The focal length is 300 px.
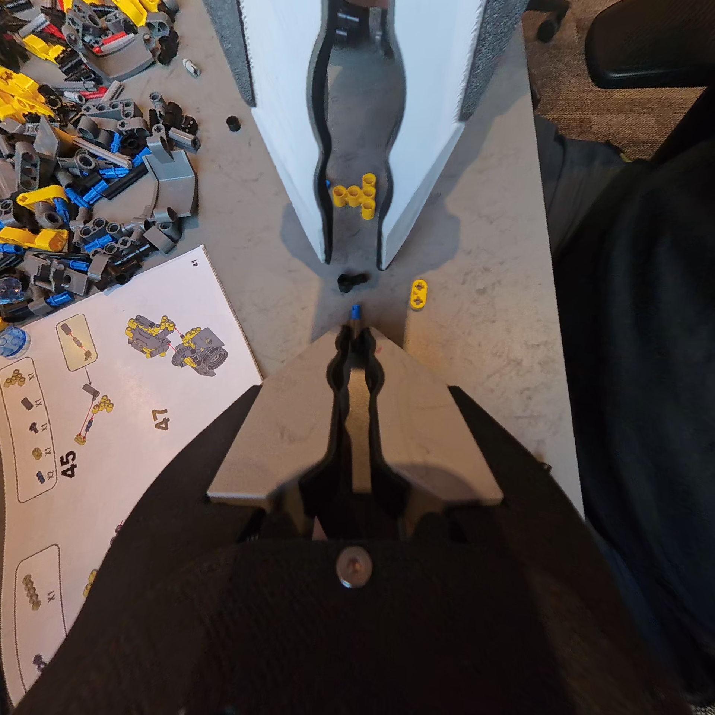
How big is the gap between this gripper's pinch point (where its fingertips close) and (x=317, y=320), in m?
0.022

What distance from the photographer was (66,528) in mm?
135

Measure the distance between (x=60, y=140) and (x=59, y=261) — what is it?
7.4cm

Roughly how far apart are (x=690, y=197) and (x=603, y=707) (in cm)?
22.6

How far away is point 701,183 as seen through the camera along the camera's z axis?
15.5 cm

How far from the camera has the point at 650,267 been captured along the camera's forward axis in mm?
160

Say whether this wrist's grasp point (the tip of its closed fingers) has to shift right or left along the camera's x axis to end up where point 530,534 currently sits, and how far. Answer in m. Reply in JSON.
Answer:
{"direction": "right", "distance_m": 0.034}

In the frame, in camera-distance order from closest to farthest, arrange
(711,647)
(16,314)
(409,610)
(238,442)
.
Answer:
(409,610), (238,442), (16,314), (711,647)

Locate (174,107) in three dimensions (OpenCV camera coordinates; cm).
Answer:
(-11.0, -15.0, 18.0)

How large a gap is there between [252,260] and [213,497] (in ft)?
0.441

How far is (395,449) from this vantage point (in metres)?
0.075

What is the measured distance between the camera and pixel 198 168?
0.180m

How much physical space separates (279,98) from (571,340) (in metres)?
0.202

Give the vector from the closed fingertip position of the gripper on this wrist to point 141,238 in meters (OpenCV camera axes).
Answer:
(-0.119, -0.051, 0.013)

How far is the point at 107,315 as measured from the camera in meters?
0.161

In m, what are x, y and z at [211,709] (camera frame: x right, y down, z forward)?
(-0.018, 0.043, 0.037)

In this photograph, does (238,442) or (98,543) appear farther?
(98,543)

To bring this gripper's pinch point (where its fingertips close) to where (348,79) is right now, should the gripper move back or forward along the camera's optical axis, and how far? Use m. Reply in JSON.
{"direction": "forward", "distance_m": 0.038}

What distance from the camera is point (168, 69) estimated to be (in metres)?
0.196

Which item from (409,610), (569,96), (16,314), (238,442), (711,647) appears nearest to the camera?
(409,610)

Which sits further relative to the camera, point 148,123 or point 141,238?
point 148,123

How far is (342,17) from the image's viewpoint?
18.3 cm

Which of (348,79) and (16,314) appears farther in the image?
(348,79)

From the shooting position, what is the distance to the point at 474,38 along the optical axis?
8.4 cm

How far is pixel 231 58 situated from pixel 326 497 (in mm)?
135

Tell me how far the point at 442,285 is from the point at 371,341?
0.066m

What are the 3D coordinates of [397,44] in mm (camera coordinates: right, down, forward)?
(12, -92, 88)
